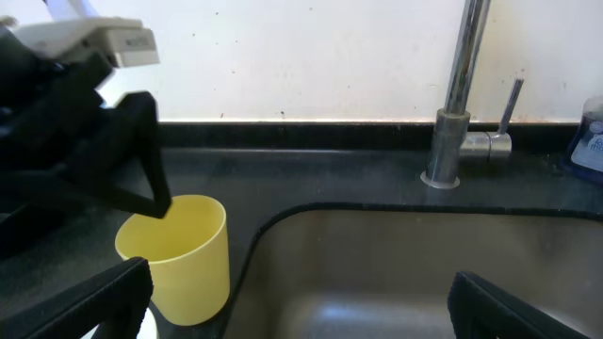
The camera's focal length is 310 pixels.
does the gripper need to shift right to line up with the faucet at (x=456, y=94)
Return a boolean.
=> True
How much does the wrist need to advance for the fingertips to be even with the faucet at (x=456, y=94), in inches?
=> 11.1 in.
